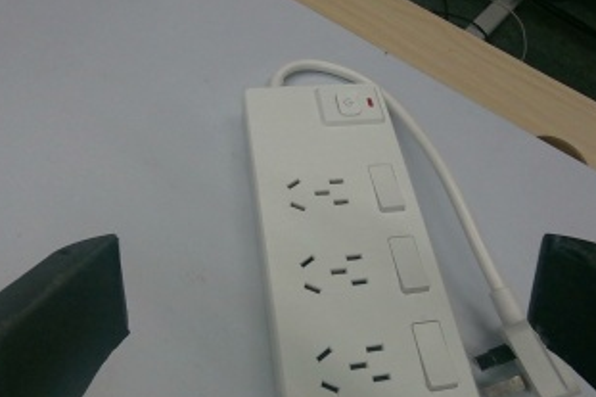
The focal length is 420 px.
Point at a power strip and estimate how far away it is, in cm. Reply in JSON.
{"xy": [376, 380], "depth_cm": 17.9}
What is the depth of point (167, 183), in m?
0.24
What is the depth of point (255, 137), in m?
0.23
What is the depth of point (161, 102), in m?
0.27
